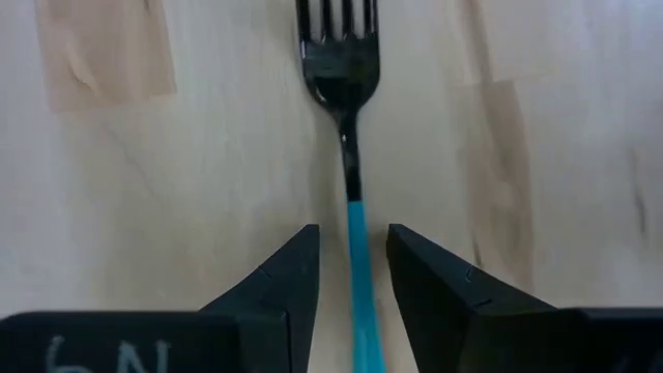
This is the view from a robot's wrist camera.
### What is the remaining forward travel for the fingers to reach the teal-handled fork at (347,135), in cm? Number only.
1.4

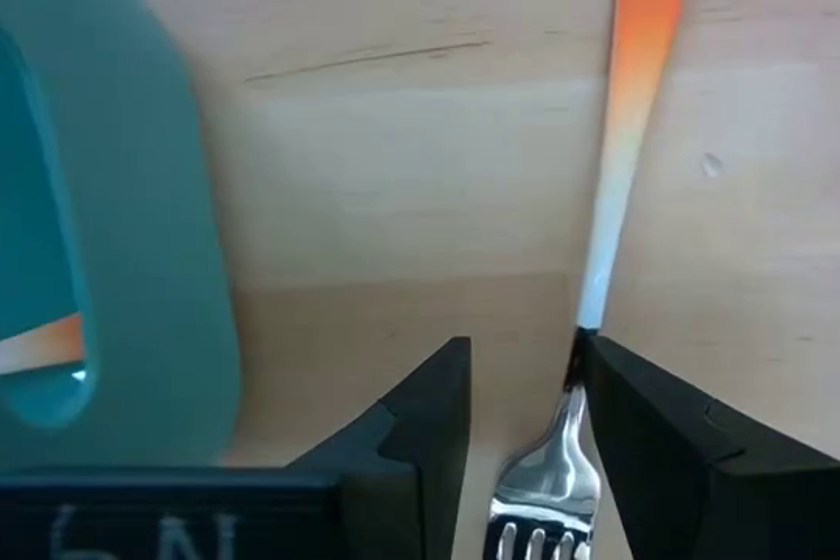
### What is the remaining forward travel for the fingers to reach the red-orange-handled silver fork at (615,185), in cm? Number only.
2.2

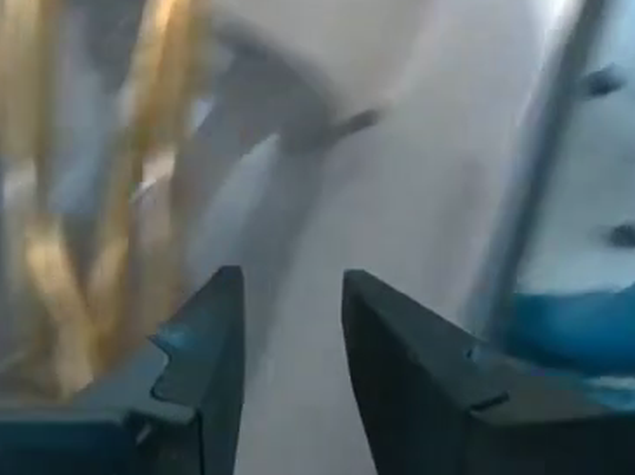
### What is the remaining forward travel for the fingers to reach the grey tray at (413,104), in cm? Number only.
11.5

